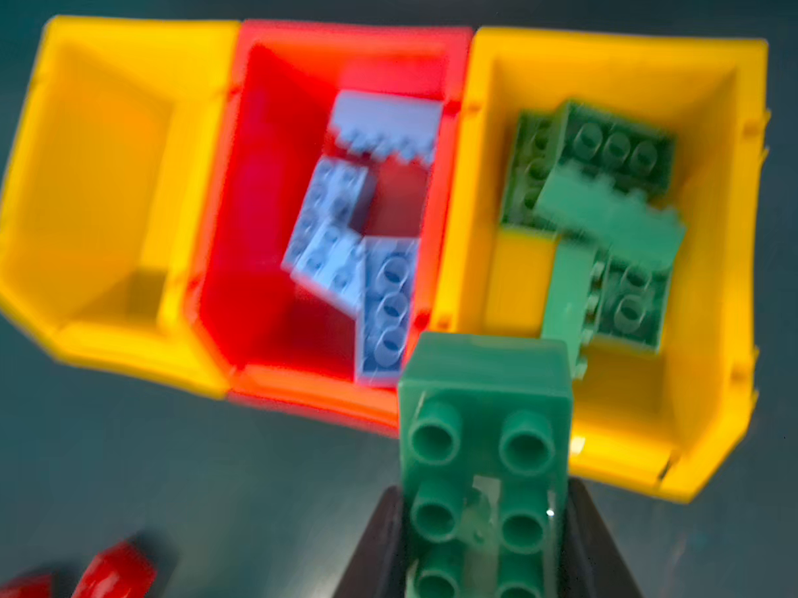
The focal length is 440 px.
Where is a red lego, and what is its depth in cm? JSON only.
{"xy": [107, 597], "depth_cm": 25.7}
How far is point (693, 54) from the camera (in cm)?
18.4
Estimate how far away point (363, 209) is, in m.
0.268
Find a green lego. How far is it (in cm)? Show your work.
Location: (582, 202)
Endpoints: (545, 182), (678, 249)
Span in pixels = sqrt((678 - 545)**2 + (249 - 182)**2) = 149 px
Real span ~ 6.8 cm
Depth = focal length * real span / span in pixels = 440 * 6.8 / 149 = 20.1 cm
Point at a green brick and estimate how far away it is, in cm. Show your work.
Location: (573, 301)
Endpoints: (545, 304), (596, 314)
Span in pixels = sqrt((596 - 545)**2 + (314 - 304)**2) = 52 px
Real span ~ 2.5 cm
Depth = focal length * real span / span in pixels = 440 * 2.5 / 52 = 21.2 cm
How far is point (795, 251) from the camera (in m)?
0.234
